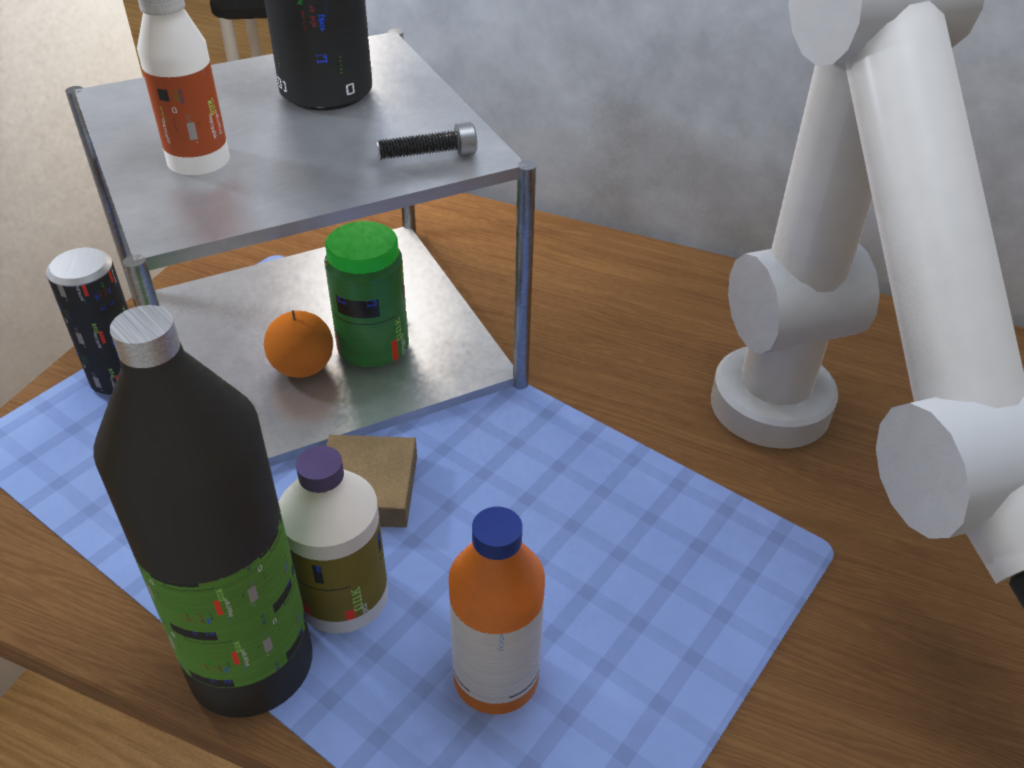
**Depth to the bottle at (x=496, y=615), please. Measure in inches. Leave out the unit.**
23

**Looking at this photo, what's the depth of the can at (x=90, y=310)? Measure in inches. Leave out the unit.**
32

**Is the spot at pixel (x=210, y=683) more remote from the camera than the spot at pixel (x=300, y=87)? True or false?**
false

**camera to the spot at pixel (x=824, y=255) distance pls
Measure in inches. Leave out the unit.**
29

